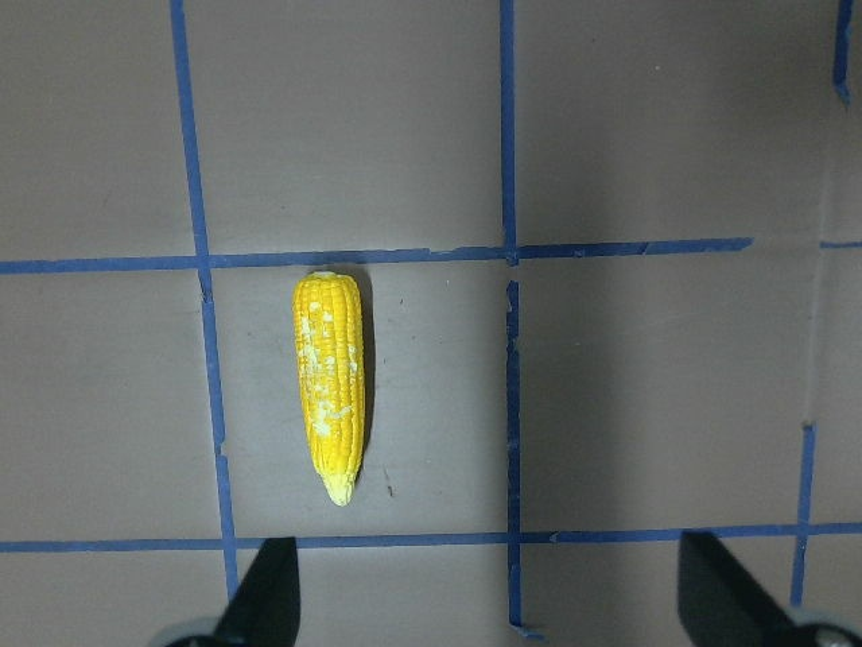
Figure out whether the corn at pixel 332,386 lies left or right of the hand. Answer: Left
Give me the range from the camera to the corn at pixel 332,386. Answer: ~446 mm
